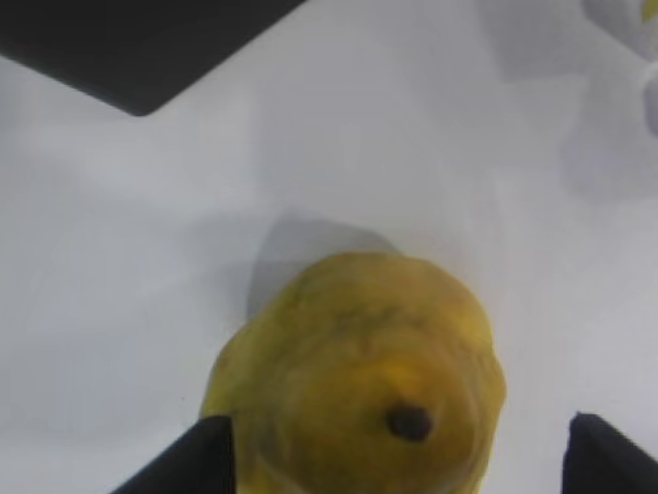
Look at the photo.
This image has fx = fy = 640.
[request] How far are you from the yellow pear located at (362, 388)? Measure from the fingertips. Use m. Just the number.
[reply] 0.029
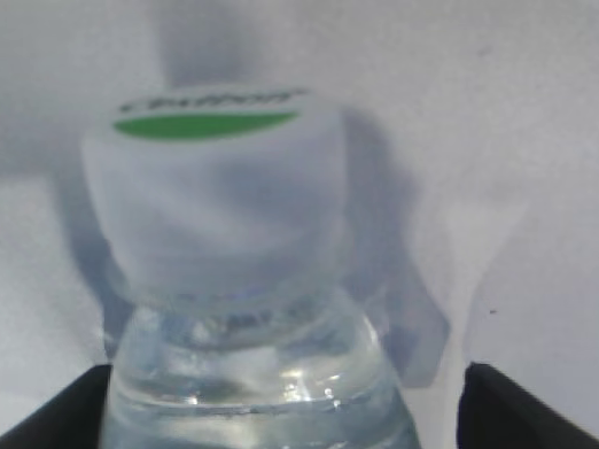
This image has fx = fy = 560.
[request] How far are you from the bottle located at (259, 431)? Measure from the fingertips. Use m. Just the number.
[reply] 0.019
